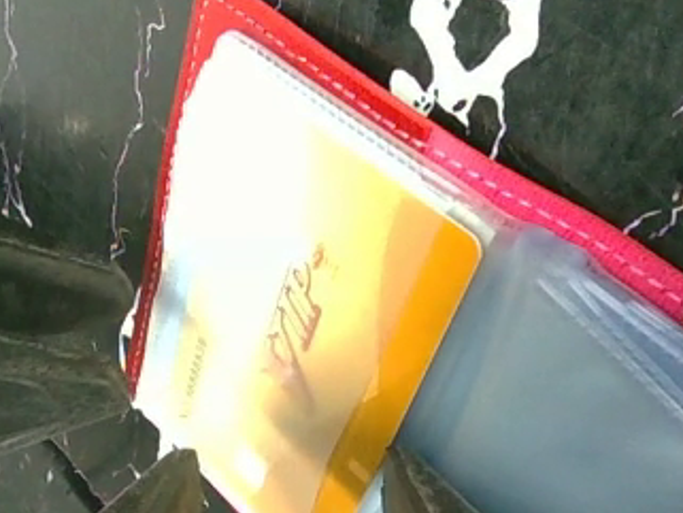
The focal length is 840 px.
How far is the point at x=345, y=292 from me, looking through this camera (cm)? 14.0 cm
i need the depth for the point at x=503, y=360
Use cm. 12.0 cm
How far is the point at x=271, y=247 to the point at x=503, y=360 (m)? 0.050 m
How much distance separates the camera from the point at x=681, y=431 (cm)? 10.3 cm
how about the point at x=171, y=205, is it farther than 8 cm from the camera yes
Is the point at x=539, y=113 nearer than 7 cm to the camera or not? no
